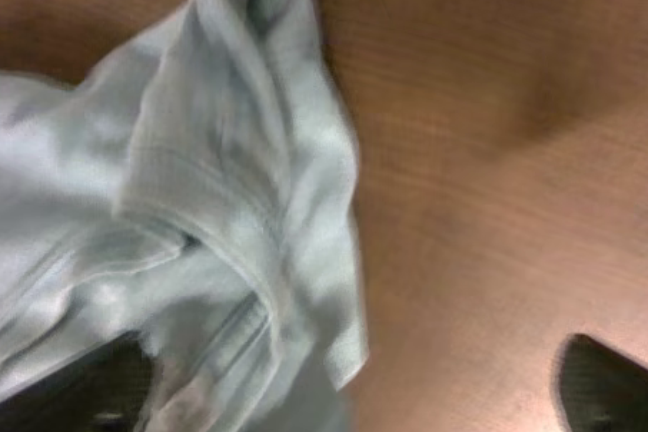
I'm aiming for the cloth located at 116,251: left or right from here?
Left

Teleop check — nudging the hand 24 mm forward, would it still be short of the cloth located at 116,251?
Yes

